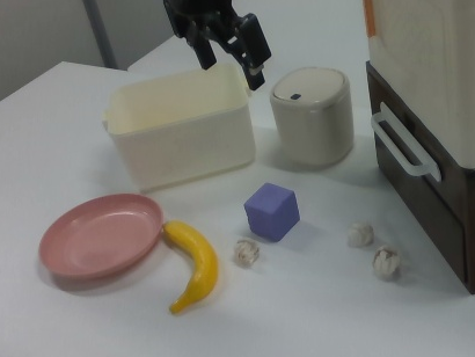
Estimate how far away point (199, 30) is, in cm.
84.8
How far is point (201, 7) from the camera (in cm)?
78.0
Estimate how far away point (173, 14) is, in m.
0.864
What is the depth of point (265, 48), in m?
0.814
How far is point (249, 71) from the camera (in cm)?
84.1
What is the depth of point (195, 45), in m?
0.891
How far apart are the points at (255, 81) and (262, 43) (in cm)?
5.8
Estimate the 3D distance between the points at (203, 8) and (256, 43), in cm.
7.0
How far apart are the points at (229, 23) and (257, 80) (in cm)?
7.9
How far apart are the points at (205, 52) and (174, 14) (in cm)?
6.5
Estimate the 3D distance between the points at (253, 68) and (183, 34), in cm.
12.0
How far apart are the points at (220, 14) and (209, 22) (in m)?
0.027
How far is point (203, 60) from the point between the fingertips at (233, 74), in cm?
4.6
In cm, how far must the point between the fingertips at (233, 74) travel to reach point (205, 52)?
4.8
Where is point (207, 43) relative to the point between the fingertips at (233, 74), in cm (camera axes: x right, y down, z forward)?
-3.4, -4.1, 0.8
